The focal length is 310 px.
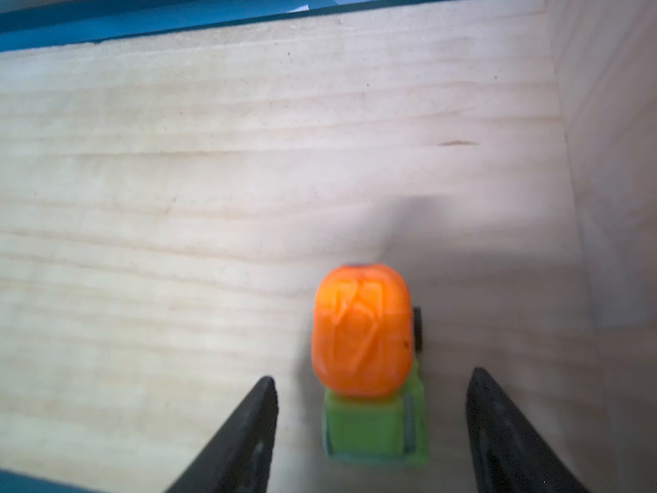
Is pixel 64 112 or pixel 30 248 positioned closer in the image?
pixel 30 248

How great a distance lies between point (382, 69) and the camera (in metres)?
0.136

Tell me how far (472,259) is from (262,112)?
113 millimetres

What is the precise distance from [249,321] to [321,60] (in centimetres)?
11.6

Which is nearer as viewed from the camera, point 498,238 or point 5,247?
point 498,238

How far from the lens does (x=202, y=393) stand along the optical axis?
12.3 cm

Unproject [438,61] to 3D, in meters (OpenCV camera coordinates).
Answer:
(0.050, -0.078, 0.128)

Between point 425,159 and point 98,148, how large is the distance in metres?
0.167

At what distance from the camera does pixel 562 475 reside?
61mm

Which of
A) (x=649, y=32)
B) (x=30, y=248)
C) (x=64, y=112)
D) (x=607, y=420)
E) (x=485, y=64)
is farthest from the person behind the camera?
(x=64, y=112)

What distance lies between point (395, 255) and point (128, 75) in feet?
0.594

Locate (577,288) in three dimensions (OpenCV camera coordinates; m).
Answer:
(0.081, 0.013, 0.094)

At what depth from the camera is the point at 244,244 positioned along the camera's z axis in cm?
13.4

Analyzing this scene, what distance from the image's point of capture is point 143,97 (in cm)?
17.5

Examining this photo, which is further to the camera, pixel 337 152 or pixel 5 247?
pixel 5 247

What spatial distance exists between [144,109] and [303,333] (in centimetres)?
14.3

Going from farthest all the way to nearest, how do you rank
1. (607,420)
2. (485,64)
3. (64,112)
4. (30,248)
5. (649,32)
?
1. (64,112)
2. (30,248)
3. (485,64)
4. (607,420)
5. (649,32)

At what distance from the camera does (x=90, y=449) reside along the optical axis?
132mm

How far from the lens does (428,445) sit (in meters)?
0.098

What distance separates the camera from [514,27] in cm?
12.1

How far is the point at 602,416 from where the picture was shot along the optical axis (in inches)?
3.38

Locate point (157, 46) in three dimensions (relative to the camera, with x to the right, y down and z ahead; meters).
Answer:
(-0.098, -0.109, 0.185)

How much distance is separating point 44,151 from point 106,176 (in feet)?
0.162
